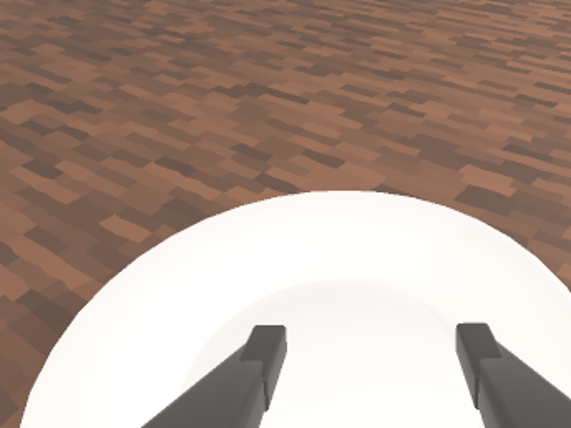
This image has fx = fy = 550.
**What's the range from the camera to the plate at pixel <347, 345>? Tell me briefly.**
Around 21.2 centimeters.

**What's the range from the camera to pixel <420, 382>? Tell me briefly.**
Around 19.5 centimeters.

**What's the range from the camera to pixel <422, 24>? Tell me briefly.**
Around 49.9 centimeters.

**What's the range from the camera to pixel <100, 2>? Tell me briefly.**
Around 61.8 centimeters.

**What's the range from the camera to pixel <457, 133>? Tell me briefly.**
Around 33.6 centimeters.

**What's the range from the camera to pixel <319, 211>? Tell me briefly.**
Around 25.6 centimeters.

